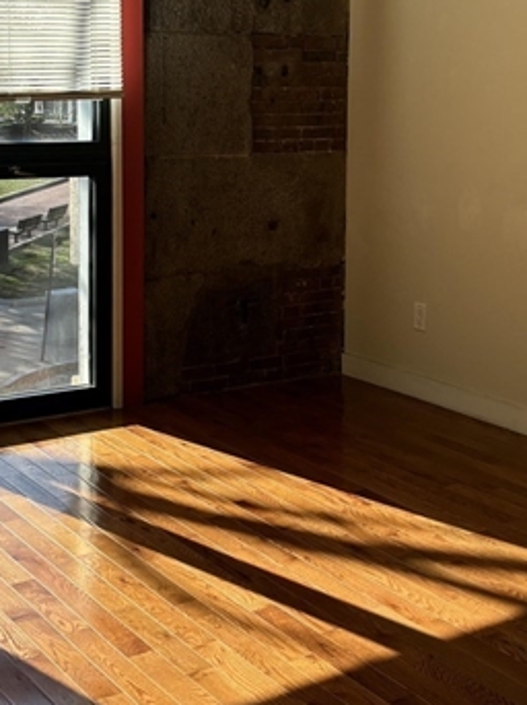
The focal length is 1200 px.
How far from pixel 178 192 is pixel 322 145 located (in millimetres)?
826

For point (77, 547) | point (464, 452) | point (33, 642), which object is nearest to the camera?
point (33, 642)

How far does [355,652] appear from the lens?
310 centimetres

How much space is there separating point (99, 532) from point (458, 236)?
7.09 feet

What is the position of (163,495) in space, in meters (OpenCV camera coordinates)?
(-0.34, 0.49, 4.18)

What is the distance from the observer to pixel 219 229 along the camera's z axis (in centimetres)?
533

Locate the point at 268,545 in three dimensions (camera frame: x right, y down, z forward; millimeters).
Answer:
(14, 587, 3779)

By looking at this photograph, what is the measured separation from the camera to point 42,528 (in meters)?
3.85

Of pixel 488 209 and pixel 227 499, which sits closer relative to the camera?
pixel 227 499

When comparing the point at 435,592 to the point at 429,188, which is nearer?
the point at 435,592

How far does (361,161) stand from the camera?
5623mm

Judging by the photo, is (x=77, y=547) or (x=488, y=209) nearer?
(x=77, y=547)

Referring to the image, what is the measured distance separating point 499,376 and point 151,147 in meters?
1.75

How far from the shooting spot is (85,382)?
17.0 ft

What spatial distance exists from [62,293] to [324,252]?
4.42ft

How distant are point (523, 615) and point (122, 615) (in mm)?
1072

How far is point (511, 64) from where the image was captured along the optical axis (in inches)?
187

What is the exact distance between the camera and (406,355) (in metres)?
5.54

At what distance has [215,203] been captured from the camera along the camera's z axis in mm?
5295

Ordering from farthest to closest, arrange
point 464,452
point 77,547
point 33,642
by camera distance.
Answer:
point 464,452 > point 77,547 > point 33,642

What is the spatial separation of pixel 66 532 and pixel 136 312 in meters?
1.52

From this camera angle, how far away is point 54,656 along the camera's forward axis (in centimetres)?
305

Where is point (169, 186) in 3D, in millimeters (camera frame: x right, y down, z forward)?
(-408, -721, 5159)
